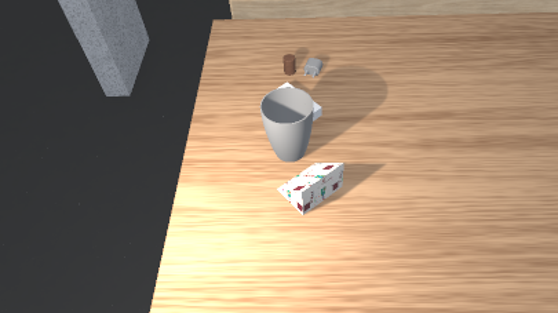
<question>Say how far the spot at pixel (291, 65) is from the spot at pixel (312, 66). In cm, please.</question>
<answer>4.6cm</answer>
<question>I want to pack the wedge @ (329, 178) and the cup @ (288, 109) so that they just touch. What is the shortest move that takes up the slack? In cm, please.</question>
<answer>2.5cm</answer>
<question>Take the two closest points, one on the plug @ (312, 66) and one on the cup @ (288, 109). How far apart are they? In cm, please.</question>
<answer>17.0cm</answer>
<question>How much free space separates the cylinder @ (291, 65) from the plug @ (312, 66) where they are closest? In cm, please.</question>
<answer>2.0cm</answer>
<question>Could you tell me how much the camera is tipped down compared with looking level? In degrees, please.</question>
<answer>50°</answer>
